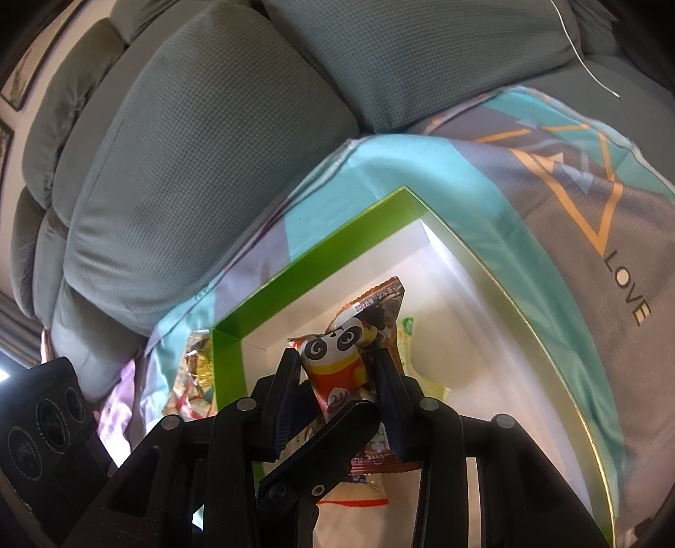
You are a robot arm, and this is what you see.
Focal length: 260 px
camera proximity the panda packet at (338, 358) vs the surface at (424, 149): the panda packet at (338, 358)
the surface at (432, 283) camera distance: 194 mm
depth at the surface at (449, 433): 63 mm
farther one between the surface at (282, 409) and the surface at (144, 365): the surface at (144, 365)
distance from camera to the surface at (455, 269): 179 mm
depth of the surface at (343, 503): 140 mm
